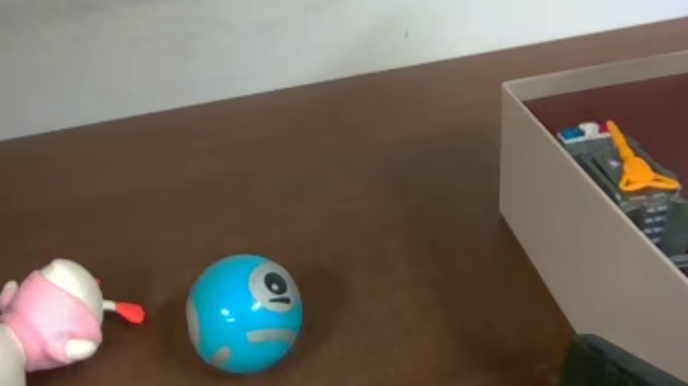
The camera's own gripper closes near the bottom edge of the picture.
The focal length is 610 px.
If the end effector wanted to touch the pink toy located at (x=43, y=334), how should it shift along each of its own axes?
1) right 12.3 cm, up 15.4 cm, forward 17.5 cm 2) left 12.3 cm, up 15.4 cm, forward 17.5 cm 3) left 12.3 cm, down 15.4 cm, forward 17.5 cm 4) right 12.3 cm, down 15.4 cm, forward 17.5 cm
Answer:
3) left 12.3 cm, down 15.4 cm, forward 17.5 cm
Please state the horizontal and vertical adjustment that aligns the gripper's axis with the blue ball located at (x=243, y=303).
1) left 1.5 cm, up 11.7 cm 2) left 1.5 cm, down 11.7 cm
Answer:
2) left 1.5 cm, down 11.7 cm
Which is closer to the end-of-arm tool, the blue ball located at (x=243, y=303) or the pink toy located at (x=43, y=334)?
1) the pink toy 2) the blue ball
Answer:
2) the blue ball
